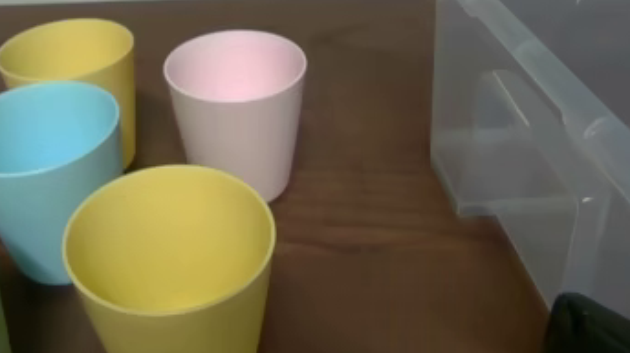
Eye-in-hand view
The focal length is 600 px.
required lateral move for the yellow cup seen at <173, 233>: Left
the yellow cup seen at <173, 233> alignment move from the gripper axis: Left by 3.1cm / down by 8.3cm
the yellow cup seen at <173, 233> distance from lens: 25.3cm
